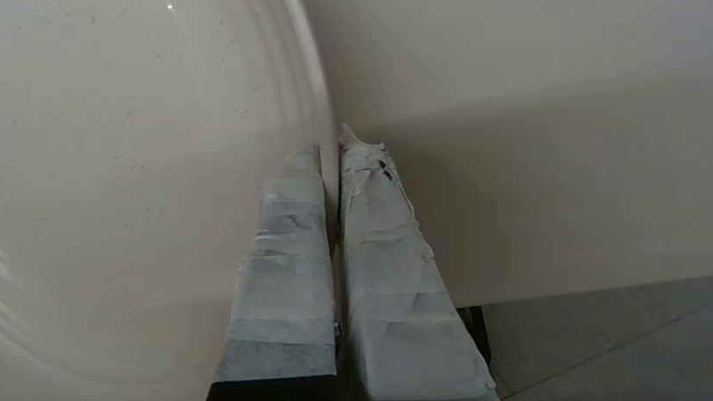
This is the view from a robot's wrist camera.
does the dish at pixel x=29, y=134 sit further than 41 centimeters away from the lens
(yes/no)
no
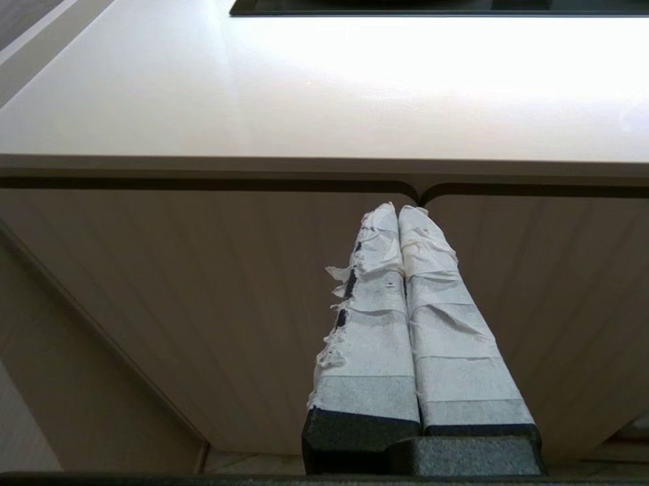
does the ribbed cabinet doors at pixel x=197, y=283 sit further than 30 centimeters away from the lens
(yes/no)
yes
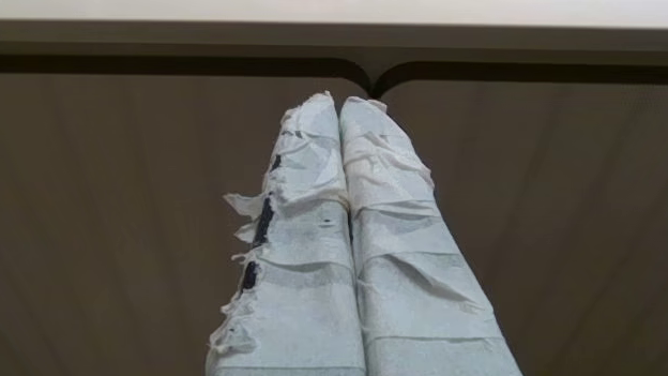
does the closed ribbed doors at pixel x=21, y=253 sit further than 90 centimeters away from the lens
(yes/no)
no
